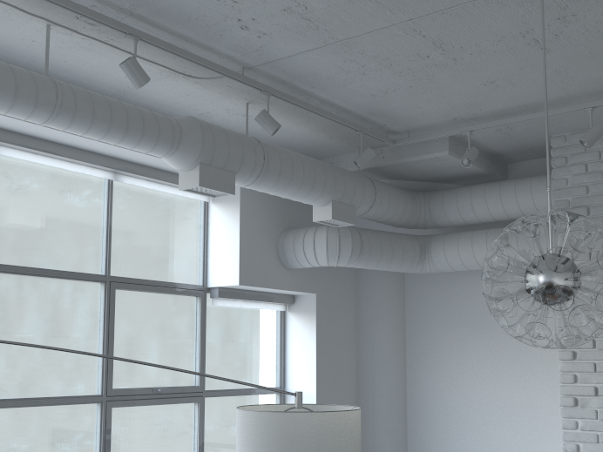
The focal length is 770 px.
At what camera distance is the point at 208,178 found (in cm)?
440

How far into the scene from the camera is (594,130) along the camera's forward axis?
15.3ft

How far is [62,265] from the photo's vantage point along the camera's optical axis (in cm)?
2320

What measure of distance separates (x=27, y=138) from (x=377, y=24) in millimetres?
2167

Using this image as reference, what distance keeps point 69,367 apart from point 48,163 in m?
19.1

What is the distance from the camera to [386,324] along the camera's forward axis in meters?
6.64

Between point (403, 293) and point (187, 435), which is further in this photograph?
point (187, 435)

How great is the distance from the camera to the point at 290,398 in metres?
6.28

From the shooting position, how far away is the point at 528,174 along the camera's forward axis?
6247 mm

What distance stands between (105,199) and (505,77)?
607 inches

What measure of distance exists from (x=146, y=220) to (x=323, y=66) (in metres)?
22.7

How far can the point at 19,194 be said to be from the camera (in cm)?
2205

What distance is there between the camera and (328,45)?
3992mm

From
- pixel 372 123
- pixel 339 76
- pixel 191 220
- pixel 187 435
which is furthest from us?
pixel 191 220

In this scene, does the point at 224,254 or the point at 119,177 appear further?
the point at 224,254

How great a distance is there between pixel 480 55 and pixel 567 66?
1.76 ft

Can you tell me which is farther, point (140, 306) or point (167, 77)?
point (140, 306)

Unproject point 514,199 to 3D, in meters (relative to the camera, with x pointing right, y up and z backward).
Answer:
(1.58, 0.19, -5.78)

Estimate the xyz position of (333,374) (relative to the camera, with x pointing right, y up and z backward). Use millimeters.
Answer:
(263, -1226, -6342)

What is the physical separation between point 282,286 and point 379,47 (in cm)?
242

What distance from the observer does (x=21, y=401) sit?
442 cm

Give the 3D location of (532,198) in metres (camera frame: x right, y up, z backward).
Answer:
(1.69, 0.20, -5.69)

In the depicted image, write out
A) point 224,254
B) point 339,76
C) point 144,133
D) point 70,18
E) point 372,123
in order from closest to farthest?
point 70,18
point 144,133
point 339,76
point 372,123
point 224,254
